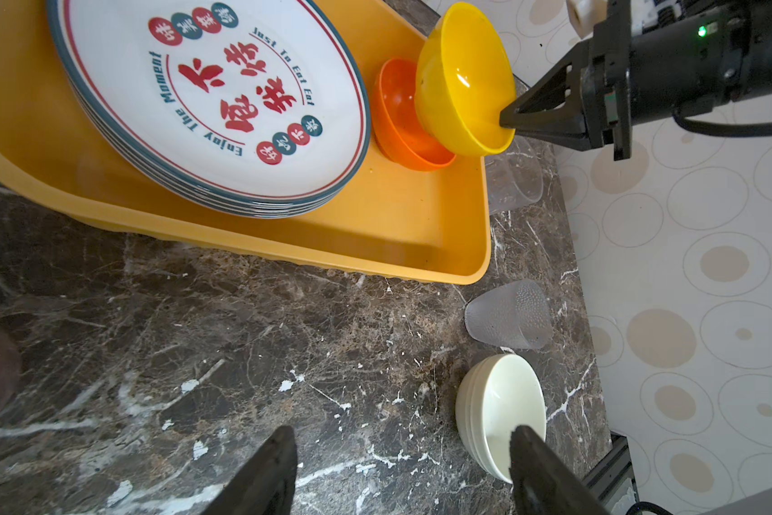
To push the frosted cup near (507, 319) off the nearer of the photo's left and right edges, which side of it do I poke, left or right? Answer: left
To bring the frosted cup near (507, 319) and the gripper together by moving only the gripper, which way should it go in the camera view: right or left? Answer: right
